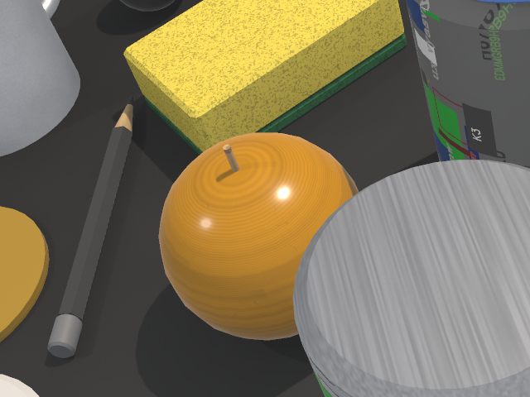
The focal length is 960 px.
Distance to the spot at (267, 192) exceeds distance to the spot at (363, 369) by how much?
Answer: roughly 12.2 cm
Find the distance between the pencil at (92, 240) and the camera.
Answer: roughly 39.2 cm
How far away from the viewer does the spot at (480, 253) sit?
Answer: roughly 19.2 cm
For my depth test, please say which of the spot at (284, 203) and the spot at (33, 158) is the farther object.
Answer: the spot at (33, 158)
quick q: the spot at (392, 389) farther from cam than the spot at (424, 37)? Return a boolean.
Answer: false
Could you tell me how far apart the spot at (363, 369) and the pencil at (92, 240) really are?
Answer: roughly 23.0 cm
